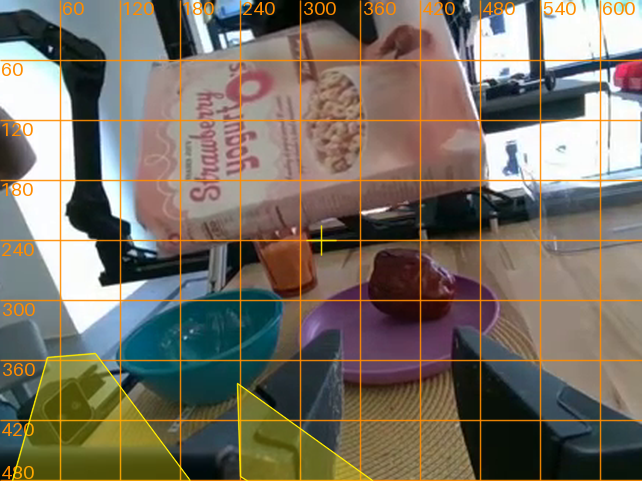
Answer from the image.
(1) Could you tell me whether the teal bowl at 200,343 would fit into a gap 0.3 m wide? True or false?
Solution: true
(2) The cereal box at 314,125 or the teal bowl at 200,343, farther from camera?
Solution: teal bowl
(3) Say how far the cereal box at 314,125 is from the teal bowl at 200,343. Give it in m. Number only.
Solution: 0.254
